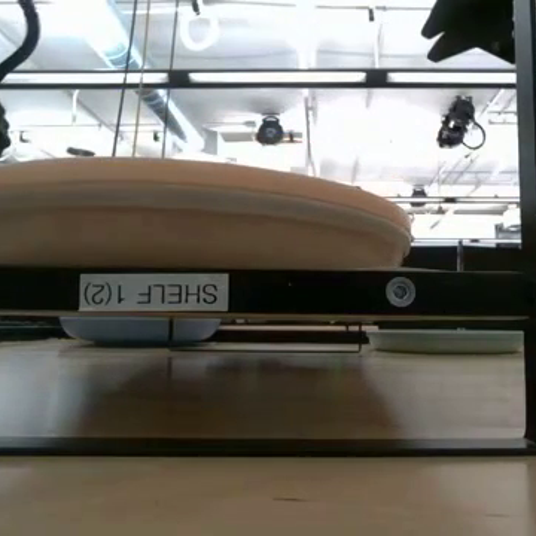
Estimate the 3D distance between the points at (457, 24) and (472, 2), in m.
0.047
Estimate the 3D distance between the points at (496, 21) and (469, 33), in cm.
2.5
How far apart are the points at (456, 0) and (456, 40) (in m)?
0.042
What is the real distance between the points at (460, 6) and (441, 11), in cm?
1.6
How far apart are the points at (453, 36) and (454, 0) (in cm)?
4.3
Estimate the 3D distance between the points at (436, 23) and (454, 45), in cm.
3.7
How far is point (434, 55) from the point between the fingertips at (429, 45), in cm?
1.4
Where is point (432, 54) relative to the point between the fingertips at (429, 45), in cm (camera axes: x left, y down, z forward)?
-0.6, 0.2, 1.3
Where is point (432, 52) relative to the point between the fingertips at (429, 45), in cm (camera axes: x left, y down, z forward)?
-0.6, 0.1, 1.3
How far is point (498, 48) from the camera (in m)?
0.497
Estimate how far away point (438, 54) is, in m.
0.437
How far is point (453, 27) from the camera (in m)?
0.444
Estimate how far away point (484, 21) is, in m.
0.436
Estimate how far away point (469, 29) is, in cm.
43.8
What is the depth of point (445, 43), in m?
0.438
